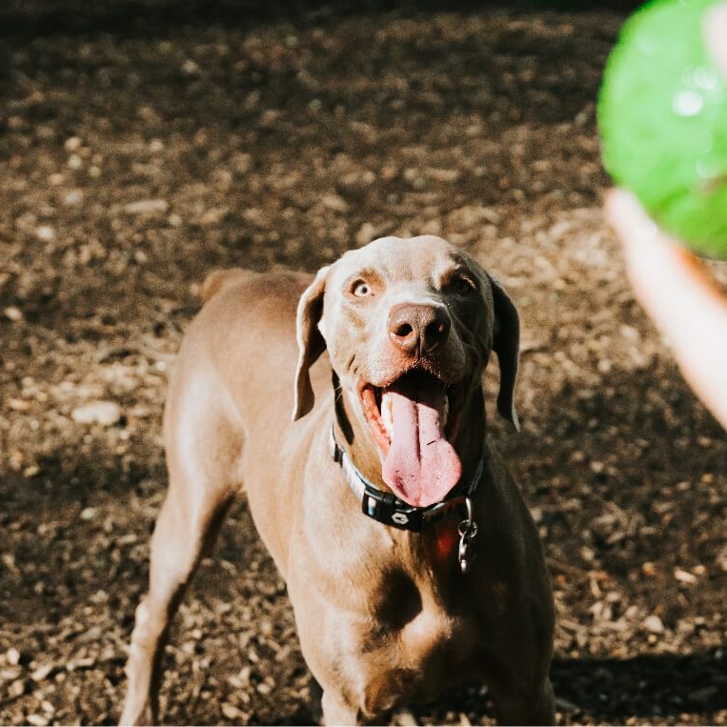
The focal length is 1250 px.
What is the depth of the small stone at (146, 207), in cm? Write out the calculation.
Opposite edges: (123, 209), (168, 205)
Physical size ≈ 27.9 cm
Apparent size = √((168 - 123)² + (209 - 205)²) = 45 px
Depth = focal length × physical size / apparent size = 1250 × 27.9 / 45 = 775.0 cm
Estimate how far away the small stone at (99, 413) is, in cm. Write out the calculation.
Opposite edges: (71, 412), (122, 416)
Physical size ≈ 24.2 cm
Apparent size = √((122 - 71)² + (416 - 412)²) = 51 px
Depth = focal length × physical size / apparent size = 1250 × 24.2 / 51 = 593.1 cm
